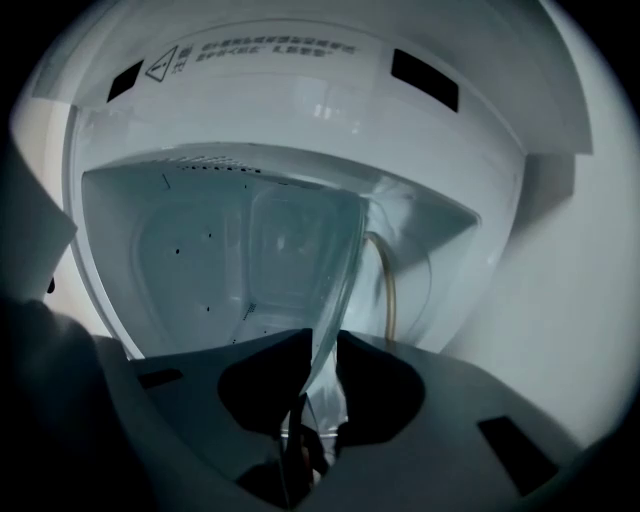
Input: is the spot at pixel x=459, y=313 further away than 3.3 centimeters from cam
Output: yes
